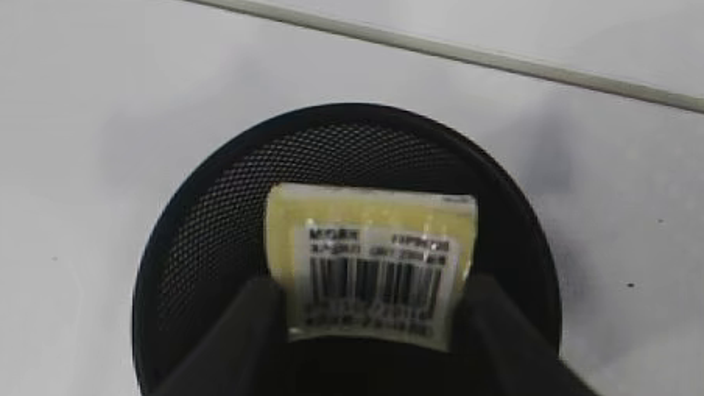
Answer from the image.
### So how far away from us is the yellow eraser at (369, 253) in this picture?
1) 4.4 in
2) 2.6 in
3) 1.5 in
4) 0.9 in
1)

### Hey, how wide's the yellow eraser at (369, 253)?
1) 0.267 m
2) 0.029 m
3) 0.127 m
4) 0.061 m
2)

